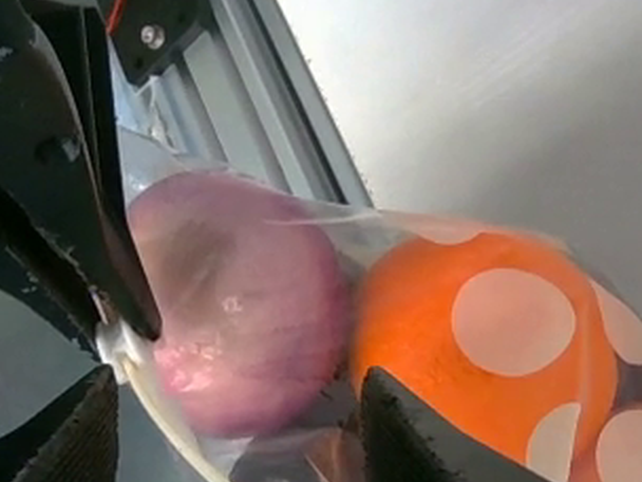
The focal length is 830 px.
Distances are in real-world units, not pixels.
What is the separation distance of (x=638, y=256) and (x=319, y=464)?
168 mm

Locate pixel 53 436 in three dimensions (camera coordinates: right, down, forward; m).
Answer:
(-0.034, 0.025, 0.101)

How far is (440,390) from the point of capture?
21.2 cm

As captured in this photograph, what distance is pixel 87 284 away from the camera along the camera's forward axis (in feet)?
0.593

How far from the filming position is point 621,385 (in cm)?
20.7

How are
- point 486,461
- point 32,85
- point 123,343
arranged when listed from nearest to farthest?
1. point 486,461
2. point 32,85
3. point 123,343

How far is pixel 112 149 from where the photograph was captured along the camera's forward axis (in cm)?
19.4

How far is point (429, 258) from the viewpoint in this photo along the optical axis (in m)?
0.230

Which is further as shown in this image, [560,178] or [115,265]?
[560,178]

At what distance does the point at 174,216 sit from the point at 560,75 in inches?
7.54

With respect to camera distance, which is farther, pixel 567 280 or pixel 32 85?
pixel 567 280

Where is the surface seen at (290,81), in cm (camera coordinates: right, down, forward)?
(-1.7, -8.2, 43.2)

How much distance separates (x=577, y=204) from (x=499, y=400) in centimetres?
15.4

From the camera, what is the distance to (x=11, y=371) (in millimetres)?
565

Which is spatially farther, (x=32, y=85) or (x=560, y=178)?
(x=560, y=178)

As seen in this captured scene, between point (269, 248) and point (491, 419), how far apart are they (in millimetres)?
72

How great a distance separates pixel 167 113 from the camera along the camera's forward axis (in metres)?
0.477

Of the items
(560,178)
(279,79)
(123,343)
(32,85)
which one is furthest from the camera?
(279,79)

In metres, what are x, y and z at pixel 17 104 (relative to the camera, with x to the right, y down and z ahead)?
(-0.046, -0.021, 0.123)

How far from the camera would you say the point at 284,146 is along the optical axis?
1.400 feet

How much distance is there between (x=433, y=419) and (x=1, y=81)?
0.077 m

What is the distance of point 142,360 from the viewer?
7.73 inches

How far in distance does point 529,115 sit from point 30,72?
271mm
